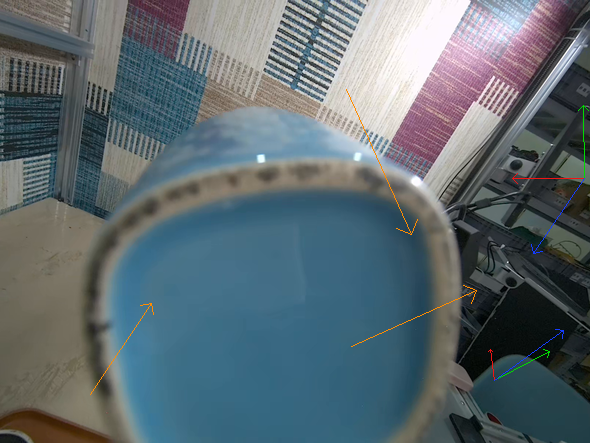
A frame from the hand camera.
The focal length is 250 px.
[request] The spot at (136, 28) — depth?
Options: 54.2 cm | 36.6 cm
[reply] 54.2 cm
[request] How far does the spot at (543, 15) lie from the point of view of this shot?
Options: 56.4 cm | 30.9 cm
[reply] 56.4 cm
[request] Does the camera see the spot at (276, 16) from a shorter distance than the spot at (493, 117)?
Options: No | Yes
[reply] Yes
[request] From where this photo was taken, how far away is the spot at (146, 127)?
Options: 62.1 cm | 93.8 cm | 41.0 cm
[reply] 62.1 cm
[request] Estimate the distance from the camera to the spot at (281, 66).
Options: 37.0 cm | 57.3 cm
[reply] 57.3 cm
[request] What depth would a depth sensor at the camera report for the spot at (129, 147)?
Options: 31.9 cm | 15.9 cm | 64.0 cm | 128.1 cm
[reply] 64.0 cm
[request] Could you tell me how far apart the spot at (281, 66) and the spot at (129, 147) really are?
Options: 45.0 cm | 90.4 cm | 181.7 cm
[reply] 45.0 cm
